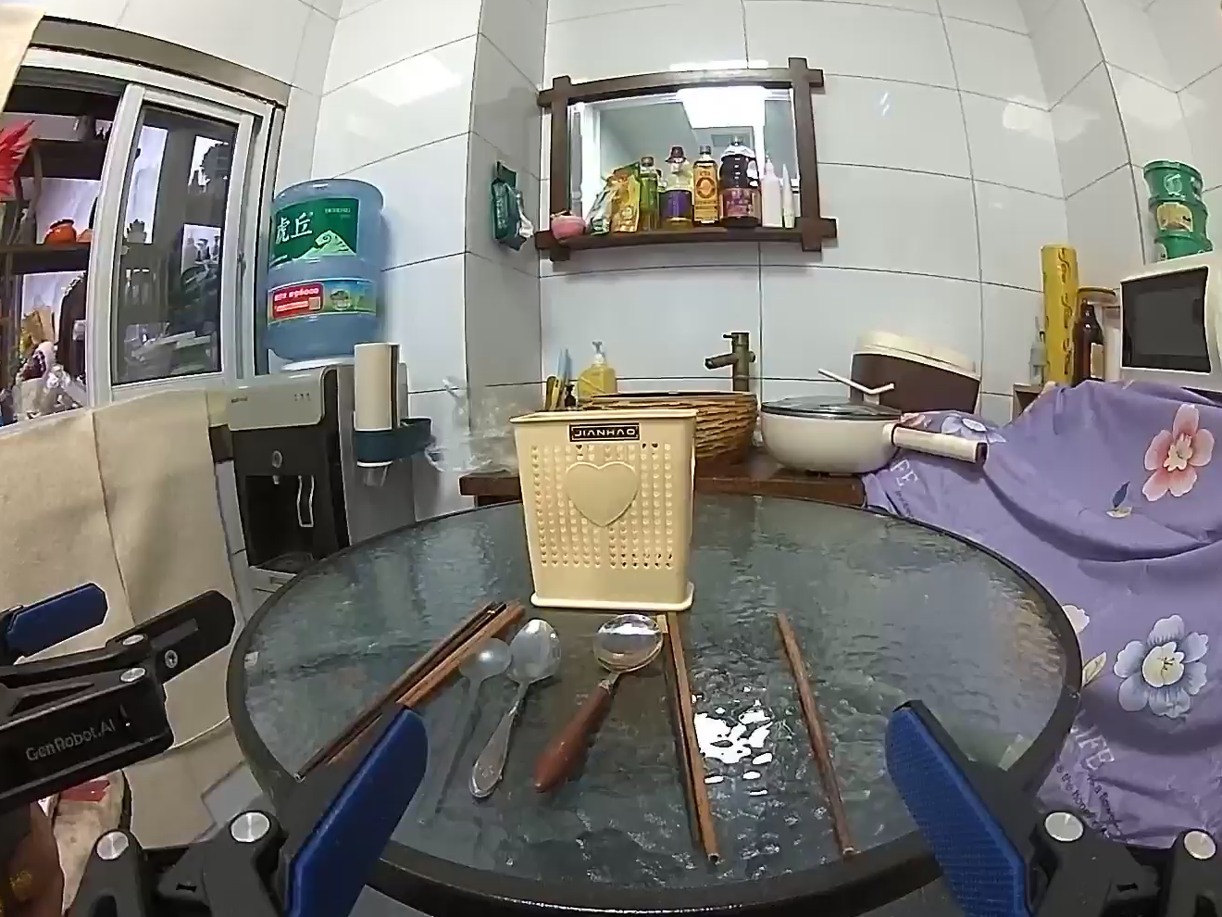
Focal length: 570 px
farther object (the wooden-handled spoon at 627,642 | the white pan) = white pan
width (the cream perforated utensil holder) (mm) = 134
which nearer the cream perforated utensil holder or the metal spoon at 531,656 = metal spoon
